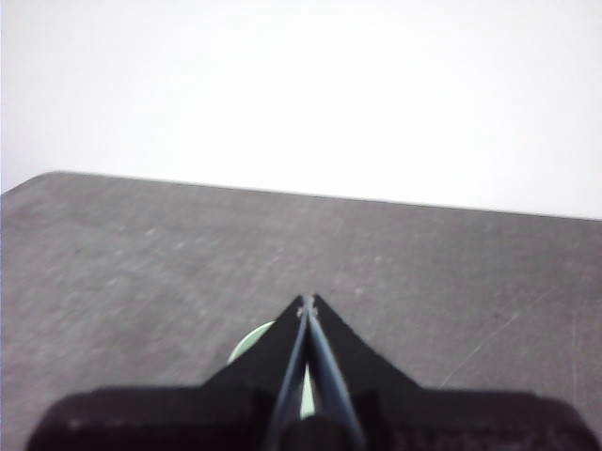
direct distance the spot at pixel (113, 149)–the spot at pixel (585, 57) (millimetres): 919
3D dist the spot at pixel (386, 144) to the spot at pixel (404, 287) (millimetres): 293
camera depth of the spot at pixel (357, 402) (millimetres): 71
depth of the spot at pixel (585, 57) (millimetres): 626
measured depth of the spot at pixel (113, 149) (millimetres): 964
nearer to lens (the spot at pixel (404, 287) / the spot at pixel (386, 144)): spot at pixel (404, 287)
